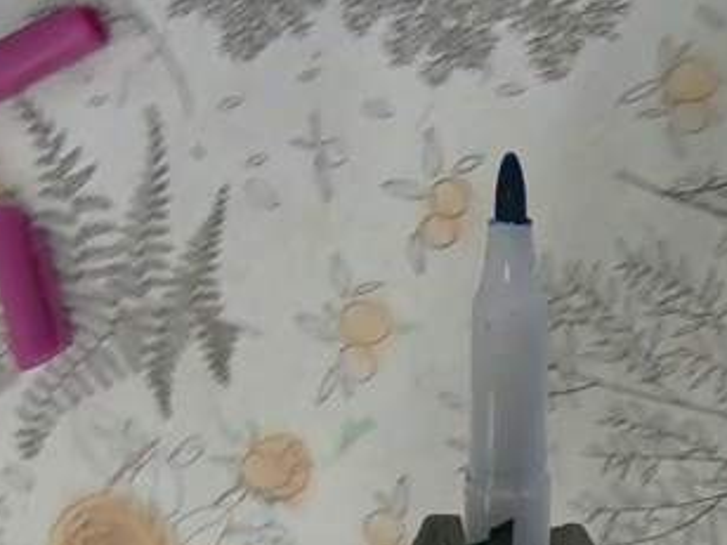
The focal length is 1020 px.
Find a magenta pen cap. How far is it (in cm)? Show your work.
Position in the image: (20, 255)
Opposite edges: (6, 204), (45, 360)
Apparent size = √((45 − 6)² + (360 − 204)²) = 161 px
Real size ≈ 4.1 cm
Distance from the camera = focal length × real size / apparent size = 1020 × 4.1 / 161 = 26.0 cm
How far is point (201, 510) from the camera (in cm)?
26.6
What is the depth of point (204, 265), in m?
0.26
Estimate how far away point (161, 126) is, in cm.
25.5
